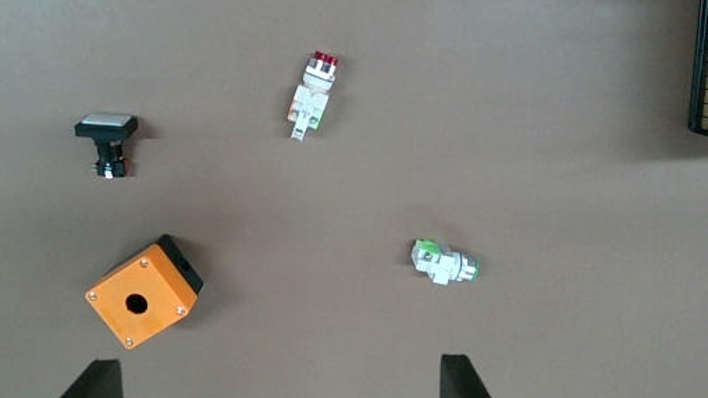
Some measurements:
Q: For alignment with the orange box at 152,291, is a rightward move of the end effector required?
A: Nope.
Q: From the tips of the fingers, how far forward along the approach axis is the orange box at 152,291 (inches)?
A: 13.3 in forward.
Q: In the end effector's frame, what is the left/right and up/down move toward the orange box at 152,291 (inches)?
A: 5.8 in left, 3.4 in down.
